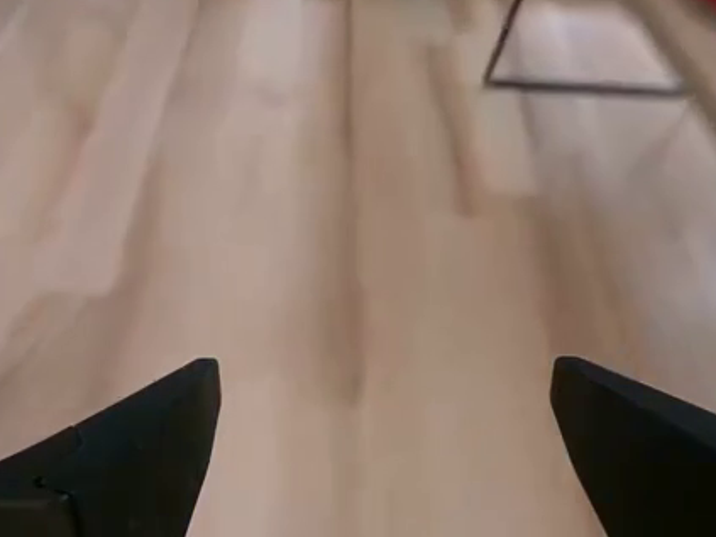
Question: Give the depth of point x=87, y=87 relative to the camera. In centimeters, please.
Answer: It's about 39.9 centimeters away.

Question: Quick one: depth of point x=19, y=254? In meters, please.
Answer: Roughly 0.307 meters from the viewpoint.

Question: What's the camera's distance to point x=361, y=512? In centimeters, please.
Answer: Point x=361, y=512 sits about 25.2 centimeters away.

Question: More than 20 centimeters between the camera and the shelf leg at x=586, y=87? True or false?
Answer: true

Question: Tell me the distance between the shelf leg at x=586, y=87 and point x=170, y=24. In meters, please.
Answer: Close to 0.360 meters.

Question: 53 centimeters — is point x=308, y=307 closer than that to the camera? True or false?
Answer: true

